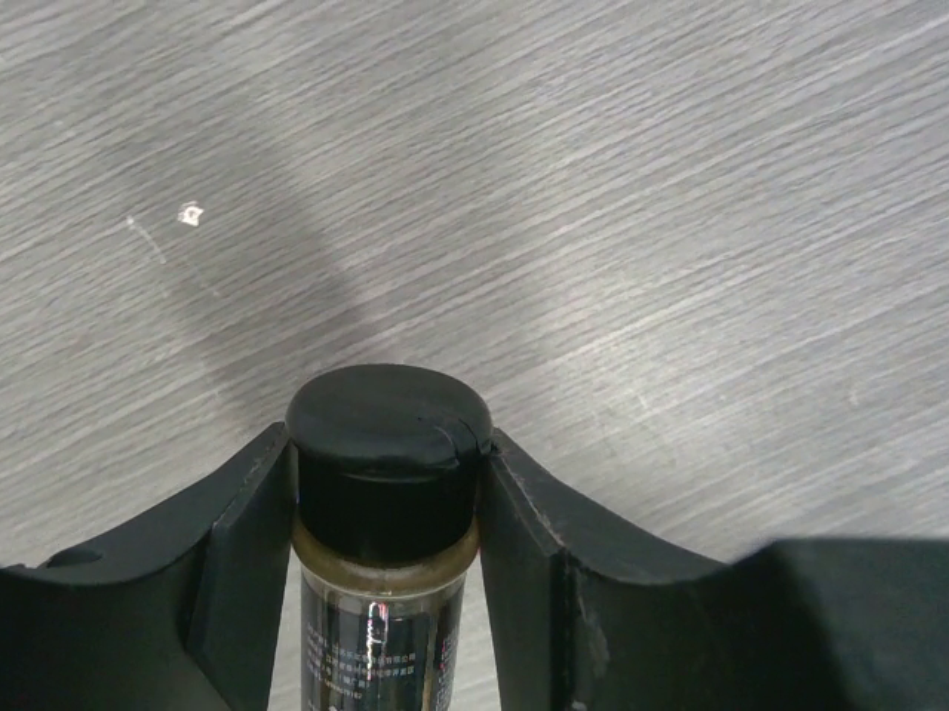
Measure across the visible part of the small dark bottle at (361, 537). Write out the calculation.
True span ≈ 3.6 cm
Endpoints: (294, 537), (476, 537)
Span in the image = 476 - 294 = 182 px
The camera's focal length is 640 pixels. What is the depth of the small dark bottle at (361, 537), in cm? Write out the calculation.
Depth = focal length * true span / span in the image = 640 * 3.6 / 182 = 12.7 cm
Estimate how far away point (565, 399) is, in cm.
21.8
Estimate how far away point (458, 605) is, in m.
0.135
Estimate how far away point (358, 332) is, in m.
0.215
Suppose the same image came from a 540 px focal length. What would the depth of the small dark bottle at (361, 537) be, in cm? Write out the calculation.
Depth = focal length * true span / span in the image = 540 * 3.6 / 182 = 10.7 cm
